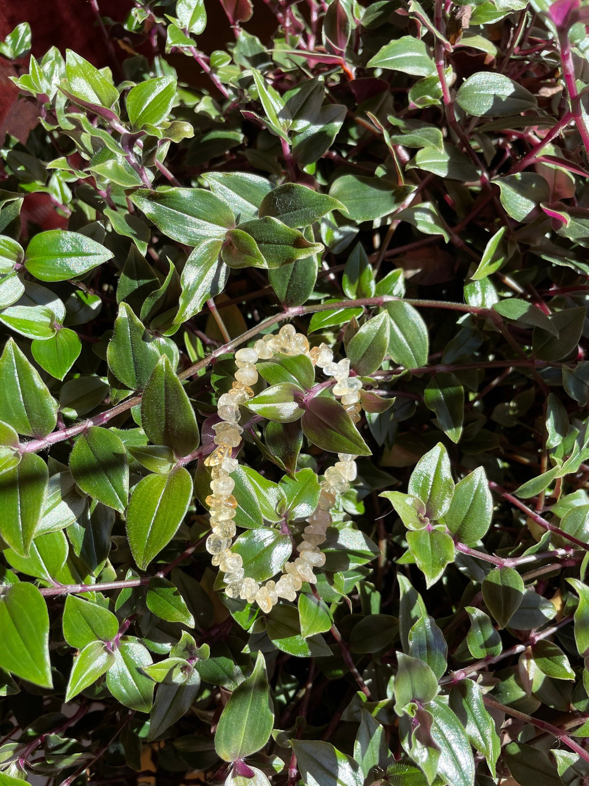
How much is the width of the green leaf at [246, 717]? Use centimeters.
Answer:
1.4 centimeters
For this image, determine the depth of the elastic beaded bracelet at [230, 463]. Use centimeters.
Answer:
19.7 centimeters
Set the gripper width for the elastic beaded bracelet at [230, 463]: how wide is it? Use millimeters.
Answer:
42 millimeters
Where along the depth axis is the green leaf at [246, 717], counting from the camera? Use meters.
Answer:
0.215 meters
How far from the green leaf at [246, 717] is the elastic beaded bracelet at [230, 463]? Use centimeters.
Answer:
7.5 centimeters
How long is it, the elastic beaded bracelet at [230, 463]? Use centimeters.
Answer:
7.7 centimeters
